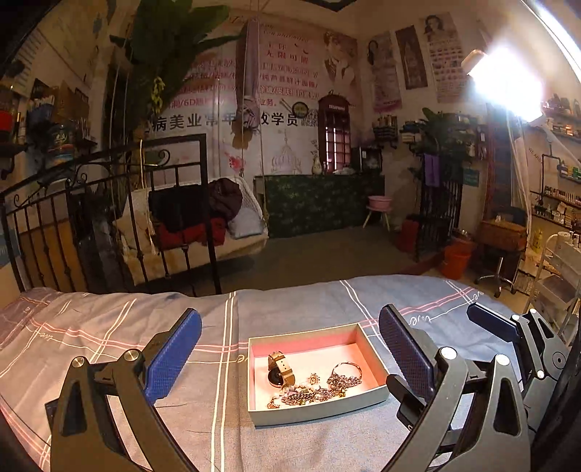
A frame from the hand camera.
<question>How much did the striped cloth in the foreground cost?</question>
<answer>The photo doesn't show what the cloth cost, so I can't tell.</answer>
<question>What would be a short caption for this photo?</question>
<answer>Gripper facing a tray of jewelry in a cluttered room</answer>
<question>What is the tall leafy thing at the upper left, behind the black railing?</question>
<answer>a green plant</answer>
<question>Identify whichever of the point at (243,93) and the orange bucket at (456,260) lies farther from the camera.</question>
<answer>The point at (243,93)</answer>
